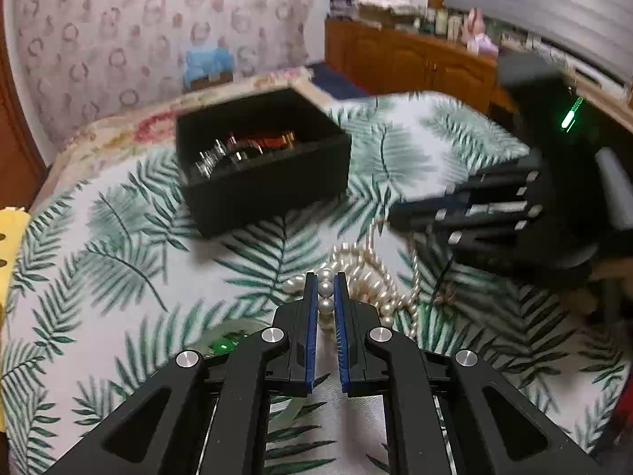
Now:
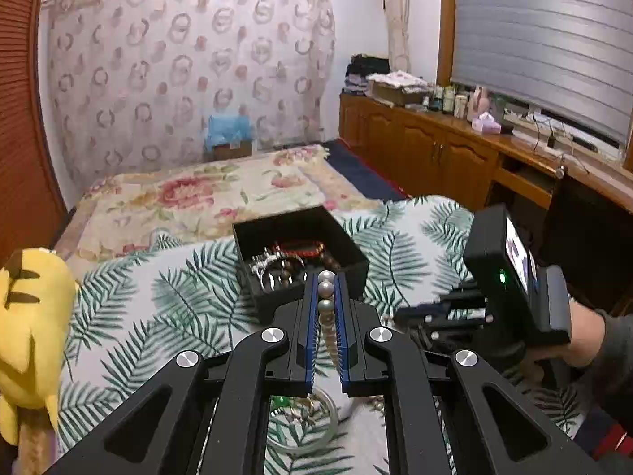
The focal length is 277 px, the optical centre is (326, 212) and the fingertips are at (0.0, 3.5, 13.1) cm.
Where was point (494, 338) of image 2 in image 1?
[553, 236]
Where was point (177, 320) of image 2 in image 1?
[108, 244]
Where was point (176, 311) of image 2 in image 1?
[108, 234]
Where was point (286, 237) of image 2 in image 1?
[246, 130]
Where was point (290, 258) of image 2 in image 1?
[247, 148]
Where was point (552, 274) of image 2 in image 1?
[610, 160]
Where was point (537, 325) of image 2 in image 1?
[610, 219]
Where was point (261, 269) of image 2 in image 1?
[211, 167]
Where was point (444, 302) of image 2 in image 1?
[461, 192]
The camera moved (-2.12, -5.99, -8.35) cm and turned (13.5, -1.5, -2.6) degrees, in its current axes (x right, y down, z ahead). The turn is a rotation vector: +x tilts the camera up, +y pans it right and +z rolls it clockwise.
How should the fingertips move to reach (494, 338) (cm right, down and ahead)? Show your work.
Same point in image 1: (553, 236)
Lens distortion: large, but it mostly cancels out here
With the camera's turn undone = (553, 236) rotated by (-13.5, 1.5, 2.6) degrees = (576, 317)
Shift in x = 576 - 494 = 82 px
Pixels from centre = 576 - 326 = 250 px
Depth = (focal length · move right - pixels from centre · move ahead) / shift = (277 · (-2.12) - 250 · (-8.35)) / 82 = (-587.24 - (-2087.5)) / 82 = 1500.26 / 82 = 18.3 cm
Right of the camera ≈ 14.1 cm
Down from the camera ≈ 10.6 cm
Offset = (right, down, depth) - fingertips = (14.1, 10.6, 18.3) - (0.0, 3.5, 13.1) = (14.1, 7.1, 5.2) cm
Between the fingers? no
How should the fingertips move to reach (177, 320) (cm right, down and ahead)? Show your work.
Same point in image 1: (108, 244)
Lens distortion: too large to triangulate
Depth by eye ≈ 26.6 cm
Right of the camera ≈ -17.0 cm
Down from the camera ≈ 12.3 cm
Offset = (right, down, depth) - fingertips = (-17.0, 12.3, 26.6) - (0.0, 3.5, 13.1) = (-17.0, 8.8, 13.5) cm
Between the fingers? no
